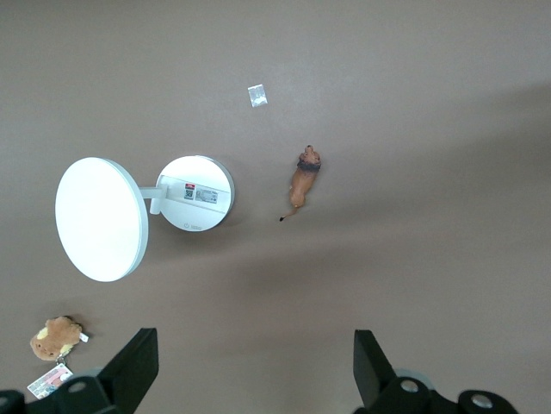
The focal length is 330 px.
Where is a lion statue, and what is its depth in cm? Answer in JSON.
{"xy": [304, 179], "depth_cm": 49.1}
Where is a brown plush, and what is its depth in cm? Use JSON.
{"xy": [58, 337], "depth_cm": 55.9}
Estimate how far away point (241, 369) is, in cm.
60.1
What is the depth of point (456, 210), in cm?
54.0
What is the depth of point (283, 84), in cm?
50.9
